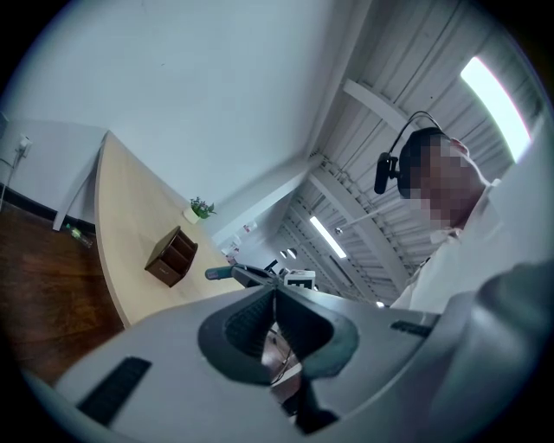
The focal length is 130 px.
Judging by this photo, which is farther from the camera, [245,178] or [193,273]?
[245,178]

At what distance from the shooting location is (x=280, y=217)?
13.736 ft

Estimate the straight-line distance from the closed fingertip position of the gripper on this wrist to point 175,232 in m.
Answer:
0.40

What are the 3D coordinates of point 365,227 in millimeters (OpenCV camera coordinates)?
(1511, 93, 1987)

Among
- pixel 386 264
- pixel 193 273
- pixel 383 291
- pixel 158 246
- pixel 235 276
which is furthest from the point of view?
pixel 383 291

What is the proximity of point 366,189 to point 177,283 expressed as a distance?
238.8 cm

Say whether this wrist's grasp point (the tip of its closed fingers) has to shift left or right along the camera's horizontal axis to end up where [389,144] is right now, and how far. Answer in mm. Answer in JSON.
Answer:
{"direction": "right", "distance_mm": 1295}

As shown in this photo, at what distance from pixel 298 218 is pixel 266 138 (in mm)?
2967

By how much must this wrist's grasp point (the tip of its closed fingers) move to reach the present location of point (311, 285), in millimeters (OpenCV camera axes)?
(61, 76, 137)

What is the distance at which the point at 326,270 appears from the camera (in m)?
4.03

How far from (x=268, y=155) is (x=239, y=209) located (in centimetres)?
79.5

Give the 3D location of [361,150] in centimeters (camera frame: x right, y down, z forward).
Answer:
(114.0, -97.3, 146.4)

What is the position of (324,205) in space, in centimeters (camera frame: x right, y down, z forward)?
(112.2, -38.9, 300.9)

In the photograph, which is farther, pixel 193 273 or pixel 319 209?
pixel 319 209

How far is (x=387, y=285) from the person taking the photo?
2.61 metres

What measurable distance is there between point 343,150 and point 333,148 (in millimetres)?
168

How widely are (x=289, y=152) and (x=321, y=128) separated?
1.748ft

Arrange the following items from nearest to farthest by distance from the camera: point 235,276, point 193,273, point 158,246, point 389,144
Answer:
point 235,276
point 158,246
point 193,273
point 389,144

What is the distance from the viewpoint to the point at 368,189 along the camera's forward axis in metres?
1.78

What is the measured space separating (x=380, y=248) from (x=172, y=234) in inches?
105.91

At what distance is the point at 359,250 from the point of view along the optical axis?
9.447 ft

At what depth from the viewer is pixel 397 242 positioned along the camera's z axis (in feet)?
5.91

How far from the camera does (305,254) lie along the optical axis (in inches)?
166.99

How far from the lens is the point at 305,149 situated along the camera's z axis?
1.84 meters

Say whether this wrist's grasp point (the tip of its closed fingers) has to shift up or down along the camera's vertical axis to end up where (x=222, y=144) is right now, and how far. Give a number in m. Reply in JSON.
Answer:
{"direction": "up", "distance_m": 0.683}

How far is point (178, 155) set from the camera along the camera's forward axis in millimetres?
733

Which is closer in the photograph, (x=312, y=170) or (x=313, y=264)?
(x=312, y=170)
